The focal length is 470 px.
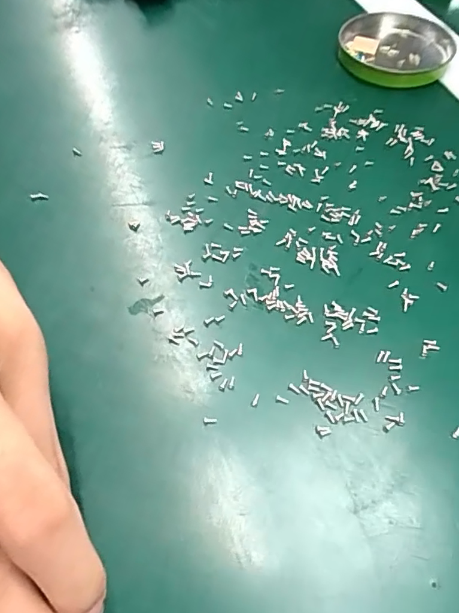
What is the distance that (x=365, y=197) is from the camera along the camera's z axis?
0.715 ft

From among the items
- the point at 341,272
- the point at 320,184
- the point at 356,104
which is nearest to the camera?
the point at 341,272

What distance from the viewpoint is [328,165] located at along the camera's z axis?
0.229 m

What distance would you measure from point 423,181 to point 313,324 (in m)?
0.097

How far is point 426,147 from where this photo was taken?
0.772ft

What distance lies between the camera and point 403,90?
0.868 feet

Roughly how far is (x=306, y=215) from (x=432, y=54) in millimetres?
163

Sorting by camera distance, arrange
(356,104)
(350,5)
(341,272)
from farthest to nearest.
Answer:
(350,5) → (356,104) → (341,272)

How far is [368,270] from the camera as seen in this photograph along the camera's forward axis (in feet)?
0.645

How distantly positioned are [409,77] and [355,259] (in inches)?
5.16

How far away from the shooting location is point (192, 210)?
8.42 inches

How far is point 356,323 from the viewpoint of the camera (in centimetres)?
18.1

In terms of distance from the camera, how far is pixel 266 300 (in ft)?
0.617

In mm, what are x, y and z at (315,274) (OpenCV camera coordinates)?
(36, -13, 196)

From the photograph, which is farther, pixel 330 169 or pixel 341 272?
pixel 330 169

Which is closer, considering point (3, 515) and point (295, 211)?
point (3, 515)

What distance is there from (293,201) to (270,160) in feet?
0.102

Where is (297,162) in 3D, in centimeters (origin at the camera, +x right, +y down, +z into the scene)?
(3.4, -7.1, 23.2)

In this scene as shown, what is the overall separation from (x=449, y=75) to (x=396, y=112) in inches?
1.85

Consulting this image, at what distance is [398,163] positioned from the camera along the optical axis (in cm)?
23.1

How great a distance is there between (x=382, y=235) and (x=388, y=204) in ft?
0.061

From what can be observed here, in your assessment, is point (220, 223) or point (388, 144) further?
point (388, 144)

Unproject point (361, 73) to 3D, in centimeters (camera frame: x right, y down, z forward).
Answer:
(7.5, -13.3, 26.9)
